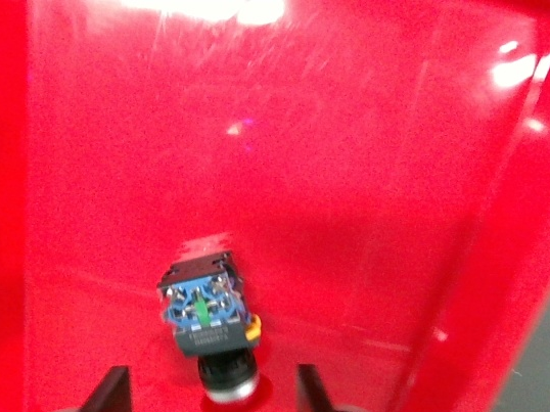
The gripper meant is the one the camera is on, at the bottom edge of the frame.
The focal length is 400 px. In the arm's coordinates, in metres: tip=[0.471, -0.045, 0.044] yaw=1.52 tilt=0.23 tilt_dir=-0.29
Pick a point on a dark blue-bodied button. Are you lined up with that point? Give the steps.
Dark blue-bodied button: at (208, 319)
Where the gripper would land: (219, 369)
Error right in the picture ≈ -0.004 m
Error up in the picture ≈ 0.026 m
Picture right, in the arm's axes = (cos(yaw), sin(yaw)) = (cos(1.52), sin(1.52)) = (0.051, 0.999)
Picture up, in the arm's axes = (-sin(yaw), cos(yaw)) = (-0.999, 0.051)
Move = error right × picture right + error up × picture up = -0.004 × (0.051, 0.999) + 0.026 × (-0.999, 0.051) = (-0.026, -0.003) m
Target = tip + move = (0.471, -0.045) + (-0.026, -0.003) = (0.445, -0.048) m
Length of the move = √((-0.026)² + (-0.003)²) = 0.026 m
Lined up (within 0.02 m)? 0.026 ≥ 0.02, so no
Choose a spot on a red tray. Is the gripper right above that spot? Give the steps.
Red tray: at (93, 153)
Where the gripper would land: (219, 369)
Error right in the picture ≈ -0.059 m
Error up in the picture ≈ 0.097 m
Picture right, in the arm's axes = (cos(yaw), sin(yaw)) = (cos(1.52), sin(1.52)) = (0.051, 0.999)
Picture up, in the arm's axes = (-sin(yaw), cos(yaw)) = (-0.999, 0.051)
Move = error right × picture right + error up × picture up = -0.059 × (0.051, 0.999) + 0.097 × (-0.999, 0.051) = (-0.100, -0.054) m
Target = tip + move = (0.471, -0.045) + (-0.100, -0.054) = (0.371, -0.099) m
Length of the move = √((-0.100)² + (-0.054)²) = 0.114 m
Lined up (within 0.02 m)? 0.114 ≥ 0.02, so no
